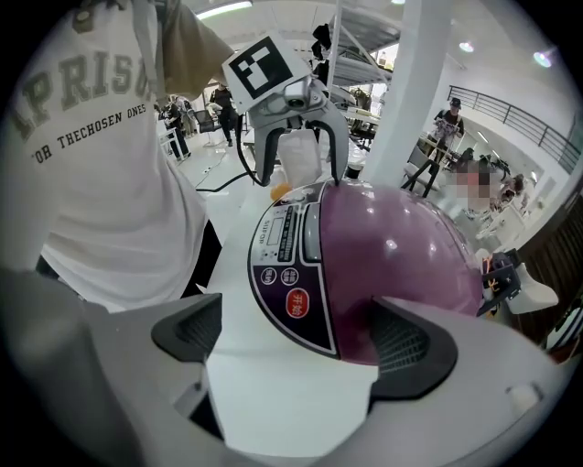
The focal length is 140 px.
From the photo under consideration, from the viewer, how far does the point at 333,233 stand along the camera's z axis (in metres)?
0.133

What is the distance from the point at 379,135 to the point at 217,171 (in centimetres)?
229.3

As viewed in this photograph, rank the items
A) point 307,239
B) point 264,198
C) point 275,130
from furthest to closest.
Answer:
point 264,198 > point 275,130 > point 307,239

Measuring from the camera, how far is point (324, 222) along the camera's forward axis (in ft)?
0.475

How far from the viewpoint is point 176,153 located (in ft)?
7.290

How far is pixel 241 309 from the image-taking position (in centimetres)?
27.3

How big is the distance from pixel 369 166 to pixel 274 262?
1.271 metres

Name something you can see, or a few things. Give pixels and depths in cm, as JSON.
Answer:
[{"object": "lid", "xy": [401, 245], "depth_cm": 11.5}]

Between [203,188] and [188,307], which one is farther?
[203,188]

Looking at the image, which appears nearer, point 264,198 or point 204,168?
point 264,198

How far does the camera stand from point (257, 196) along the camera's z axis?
51.9 centimetres

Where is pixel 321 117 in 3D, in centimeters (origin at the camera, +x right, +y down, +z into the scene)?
(3.6, -14.2, 13.5)

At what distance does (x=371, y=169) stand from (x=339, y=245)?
47.32 inches

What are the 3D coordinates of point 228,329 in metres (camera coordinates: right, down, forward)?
(-0.135, 0.204, 0.247)

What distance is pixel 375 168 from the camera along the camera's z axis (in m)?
0.926

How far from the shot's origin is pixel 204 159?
231.5cm

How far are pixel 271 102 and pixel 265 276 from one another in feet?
0.644

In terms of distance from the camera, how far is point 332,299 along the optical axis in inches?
3.92
